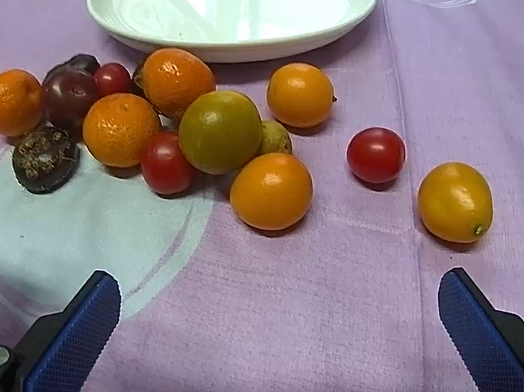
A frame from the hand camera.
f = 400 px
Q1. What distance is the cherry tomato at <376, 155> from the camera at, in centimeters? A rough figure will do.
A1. 20 centimeters

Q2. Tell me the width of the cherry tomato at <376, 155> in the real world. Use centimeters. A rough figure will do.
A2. 3 centimeters

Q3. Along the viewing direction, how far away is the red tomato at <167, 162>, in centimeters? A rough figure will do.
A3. 19 centimeters

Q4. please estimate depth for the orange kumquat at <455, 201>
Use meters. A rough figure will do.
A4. 0.17 meters

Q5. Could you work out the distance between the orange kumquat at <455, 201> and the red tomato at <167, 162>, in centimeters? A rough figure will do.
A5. 14 centimeters

